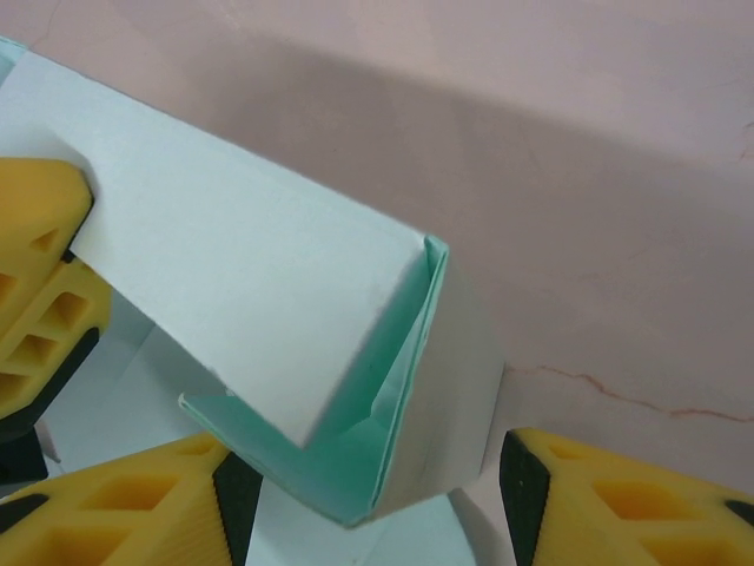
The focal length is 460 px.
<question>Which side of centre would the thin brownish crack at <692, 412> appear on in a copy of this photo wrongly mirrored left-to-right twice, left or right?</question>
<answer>right</answer>
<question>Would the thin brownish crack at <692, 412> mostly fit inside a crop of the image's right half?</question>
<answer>yes</answer>
